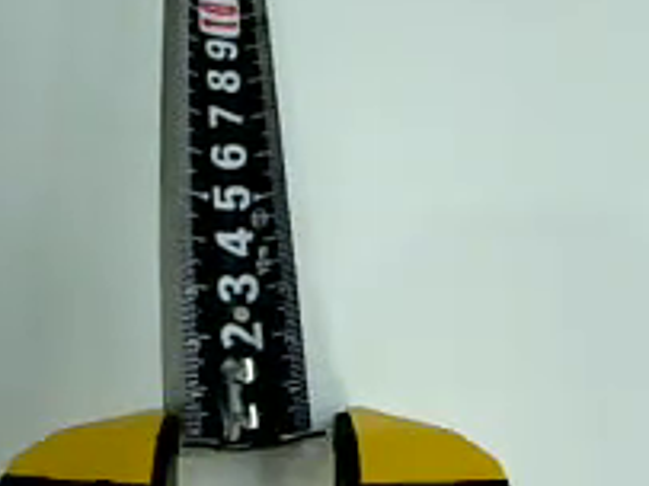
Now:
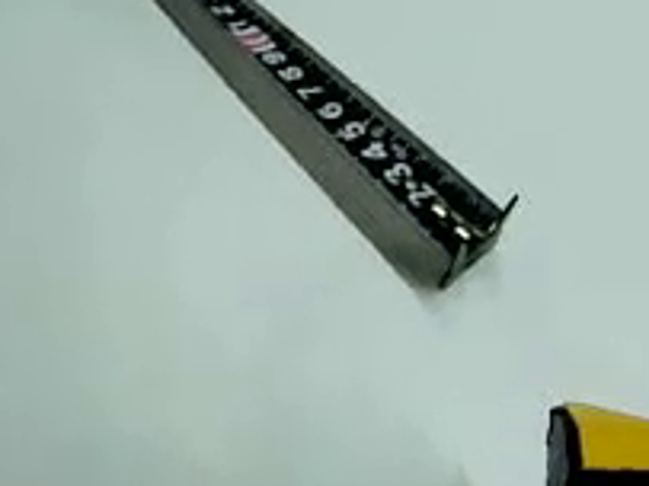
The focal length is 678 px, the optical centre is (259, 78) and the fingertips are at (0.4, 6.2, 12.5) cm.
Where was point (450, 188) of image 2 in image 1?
[273, 301]
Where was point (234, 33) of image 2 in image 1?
out of view
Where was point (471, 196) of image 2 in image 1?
[283, 326]
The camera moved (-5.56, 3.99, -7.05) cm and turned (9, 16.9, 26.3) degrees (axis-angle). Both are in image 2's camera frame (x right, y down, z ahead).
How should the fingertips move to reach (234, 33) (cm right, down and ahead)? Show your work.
In image 1: out of view, so can't triangulate
Depth by eye ≈ 23.1 cm
Right of the camera = (x − centre x) × depth / focal length = (234 − 259) × 23.1 / 678 = -0.9 cm
Down from the camera = (y − centre y) × depth / focal length = (33 − 78) × 23.1 / 678 = -1.5 cm
Offset = (right, down, depth) − fingertips = (-0.9, -1.5, 23.1) − (0.4, 6.2, 12.5) = (-1.3, -7.7, 10.6) cm
Would the fingertips close on that exact spot? no
